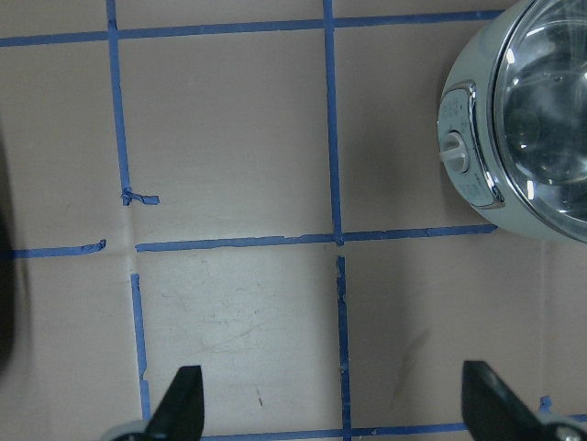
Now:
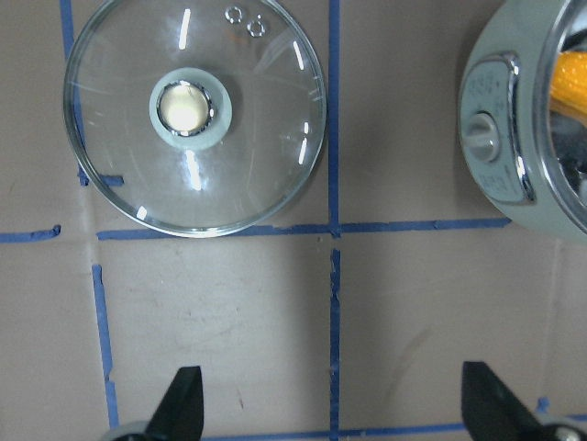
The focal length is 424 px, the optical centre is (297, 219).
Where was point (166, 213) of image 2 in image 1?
[193, 227]
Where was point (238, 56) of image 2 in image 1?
[252, 95]
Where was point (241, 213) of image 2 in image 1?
[257, 225]
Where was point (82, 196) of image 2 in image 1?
[124, 214]
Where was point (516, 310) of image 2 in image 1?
[510, 311]
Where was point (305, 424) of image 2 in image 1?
[320, 422]
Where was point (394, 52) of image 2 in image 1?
[382, 87]
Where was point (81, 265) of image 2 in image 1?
[121, 274]
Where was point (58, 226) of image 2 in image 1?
[103, 240]
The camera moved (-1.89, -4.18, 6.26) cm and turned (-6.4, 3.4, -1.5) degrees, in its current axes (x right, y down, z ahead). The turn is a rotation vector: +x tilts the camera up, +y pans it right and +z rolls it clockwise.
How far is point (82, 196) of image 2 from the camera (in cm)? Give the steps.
Same point in image 1: (124, 214)
Lens distortion: small
Corrected for the turn = (124, 214) rotated by (6.4, -3.4, 1.5) degrees = (93, 161)
Parallax in y = 161 - 196 = -35 px
Pixels from centre = 161 - 219 = -58 px
Depth = (focal length * move down - pixels from centre * move ahead) / parallax = (424 * (-4.18) - (-58) * 6.26) / (-35) = (-1772.32 - (-363.08)) / (-35) = -1409.24 / (-35) = 40.3 cm
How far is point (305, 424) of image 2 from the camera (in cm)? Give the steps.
Same point in image 1: (320, 422)
Lens distortion: small
Corrected for the turn = (320, 422) rotated by (6.4, -3.4, 1.5) degrees = (290, 367)
Parallax in y = 367 - 424 = -57 px
Pixels from centre = 367 - 219 = 148 px
Depth = (focal length * move down - pixels from centre * move ahead) / parallax = (424 * (-4.18) - 148 * 6.26) / (-57) = (-1772.32 - 926.48) / (-57) = -2698.8 / (-57) = 47.3 cm
